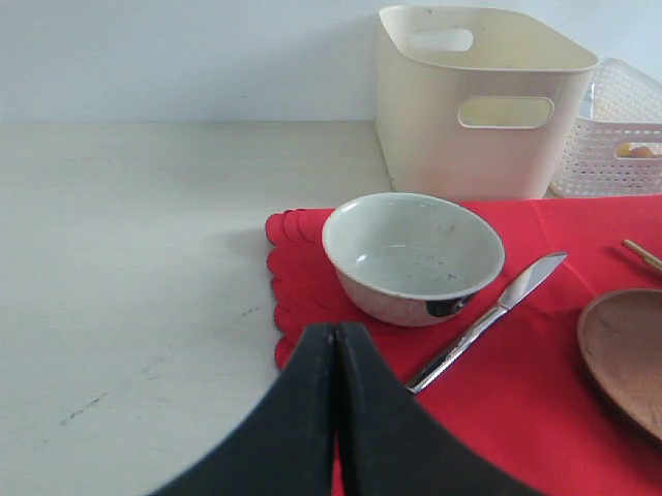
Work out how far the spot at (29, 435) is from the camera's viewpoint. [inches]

Around 11.3 in.

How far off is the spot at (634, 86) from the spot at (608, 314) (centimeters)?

Around 35.0 cm.

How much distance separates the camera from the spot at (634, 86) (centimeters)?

Around 57.9 cm.

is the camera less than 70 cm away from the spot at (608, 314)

Yes.

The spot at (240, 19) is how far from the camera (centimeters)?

Around 58.0 cm.

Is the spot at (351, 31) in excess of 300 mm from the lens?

Yes.

